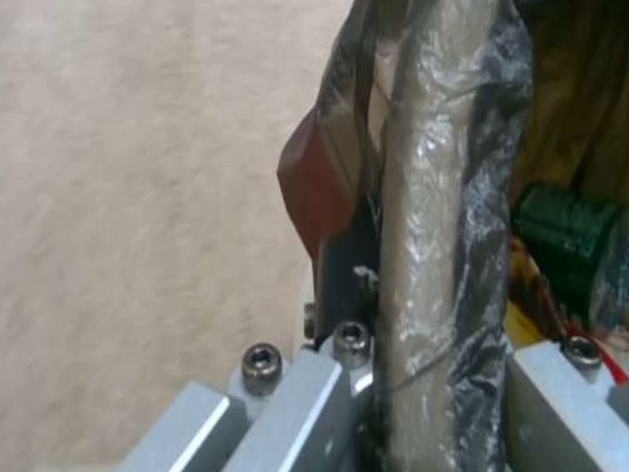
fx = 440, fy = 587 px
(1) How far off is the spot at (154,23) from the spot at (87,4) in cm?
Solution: From the spot at (87,4) to the spot at (154,23) it is 13 centimeters.
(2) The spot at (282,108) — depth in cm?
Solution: In this image, the depth of the spot at (282,108) is roughly 66 centimeters.
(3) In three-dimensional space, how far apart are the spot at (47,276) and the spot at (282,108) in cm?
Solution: The real-world distance between the spot at (47,276) and the spot at (282,108) is approximately 35 centimeters.
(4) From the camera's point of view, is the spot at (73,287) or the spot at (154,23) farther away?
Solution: Of the spot at (154,23) and the spot at (73,287), the one with the larger depth is the spot at (154,23).
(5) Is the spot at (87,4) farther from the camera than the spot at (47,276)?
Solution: yes
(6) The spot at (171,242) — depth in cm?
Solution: Measured from the camera, the spot at (171,242) is 56 centimeters away.
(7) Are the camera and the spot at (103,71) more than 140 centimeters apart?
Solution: no
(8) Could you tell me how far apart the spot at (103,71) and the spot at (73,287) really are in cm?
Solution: Straight-line distance, the spot at (103,71) to the spot at (73,287): 29 centimeters.
